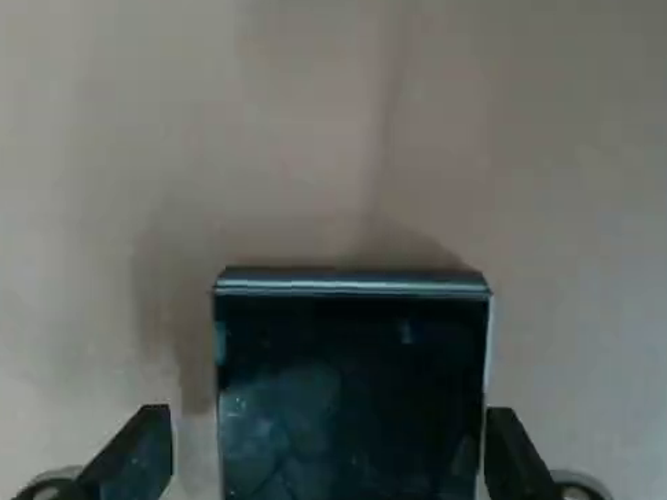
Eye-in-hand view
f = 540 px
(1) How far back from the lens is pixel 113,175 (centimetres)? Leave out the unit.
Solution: 14.5
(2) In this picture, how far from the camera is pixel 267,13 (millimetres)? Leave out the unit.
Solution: 134
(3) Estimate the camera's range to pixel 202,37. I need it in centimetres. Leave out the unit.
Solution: 13.6
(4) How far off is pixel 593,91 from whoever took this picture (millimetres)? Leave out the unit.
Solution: 134
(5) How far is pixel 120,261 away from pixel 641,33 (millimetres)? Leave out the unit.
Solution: 150
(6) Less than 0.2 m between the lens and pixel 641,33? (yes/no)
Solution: yes
